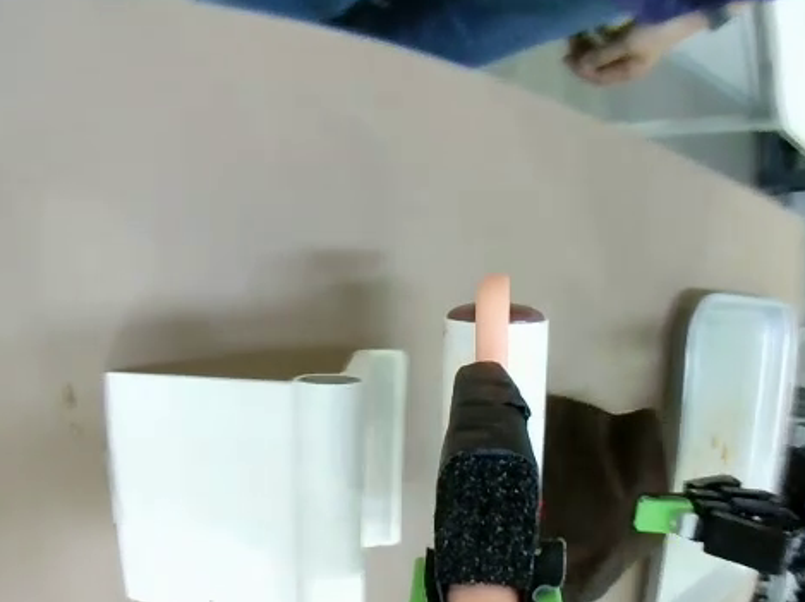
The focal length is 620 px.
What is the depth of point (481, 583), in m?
0.11
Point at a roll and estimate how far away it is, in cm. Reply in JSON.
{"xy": [328, 400], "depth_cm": 20.7}
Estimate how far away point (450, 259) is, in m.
0.35
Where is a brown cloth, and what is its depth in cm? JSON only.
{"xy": [603, 458], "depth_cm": 45.2}
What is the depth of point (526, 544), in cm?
11.3
